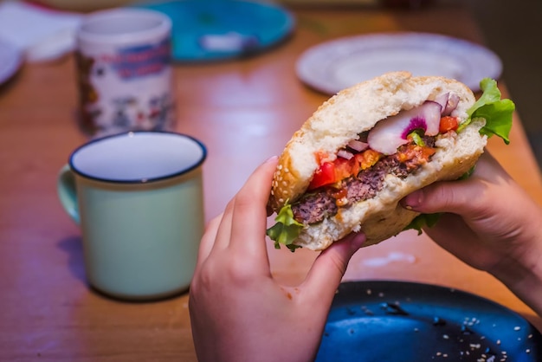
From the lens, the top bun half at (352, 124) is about 23.6 inches away.
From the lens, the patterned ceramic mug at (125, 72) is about 34.4 inches away.
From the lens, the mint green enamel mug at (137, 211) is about 26.2 inches away.
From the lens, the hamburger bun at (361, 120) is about 23.6 inches away.
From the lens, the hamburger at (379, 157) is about 24.1 inches away.
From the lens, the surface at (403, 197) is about 24.0 inches away.
